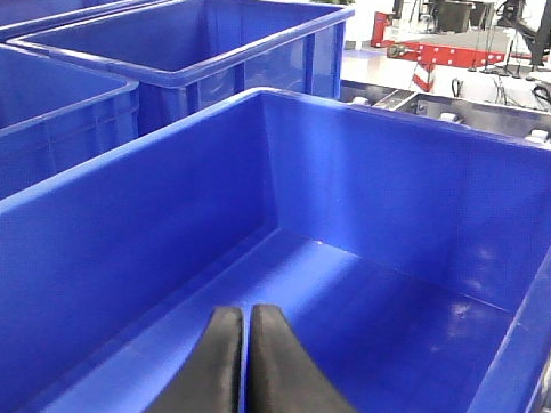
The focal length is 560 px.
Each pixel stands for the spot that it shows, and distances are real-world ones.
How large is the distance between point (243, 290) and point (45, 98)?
436mm

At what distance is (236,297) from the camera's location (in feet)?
1.827

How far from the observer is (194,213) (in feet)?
1.827

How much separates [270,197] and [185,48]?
0.571 meters

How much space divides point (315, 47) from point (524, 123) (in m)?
0.386

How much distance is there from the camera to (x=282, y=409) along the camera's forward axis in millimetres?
82

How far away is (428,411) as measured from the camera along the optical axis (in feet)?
1.462

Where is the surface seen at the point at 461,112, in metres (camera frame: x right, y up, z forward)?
(0.338, 0.172, 1.045)

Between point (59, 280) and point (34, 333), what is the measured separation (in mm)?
45

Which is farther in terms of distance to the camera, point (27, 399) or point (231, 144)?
point (231, 144)

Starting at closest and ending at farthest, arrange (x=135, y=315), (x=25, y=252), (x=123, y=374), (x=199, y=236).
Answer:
1. (x=25, y=252)
2. (x=123, y=374)
3. (x=135, y=315)
4. (x=199, y=236)

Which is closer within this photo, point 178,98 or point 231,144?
point 231,144

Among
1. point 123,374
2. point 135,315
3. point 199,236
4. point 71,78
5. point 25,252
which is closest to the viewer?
point 25,252

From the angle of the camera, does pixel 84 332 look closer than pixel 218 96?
Yes

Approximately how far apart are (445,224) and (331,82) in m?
0.551

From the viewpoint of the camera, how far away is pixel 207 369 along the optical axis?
0.093 m

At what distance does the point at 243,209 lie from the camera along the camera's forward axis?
0.628 m

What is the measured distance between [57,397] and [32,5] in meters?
0.916

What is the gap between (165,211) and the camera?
520mm

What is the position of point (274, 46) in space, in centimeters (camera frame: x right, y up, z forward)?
(-0.2, 23.3, 81.7)

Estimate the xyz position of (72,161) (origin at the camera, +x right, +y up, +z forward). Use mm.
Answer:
(-223, 50, 608)

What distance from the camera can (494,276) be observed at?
1.777ft

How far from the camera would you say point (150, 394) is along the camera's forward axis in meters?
0.450
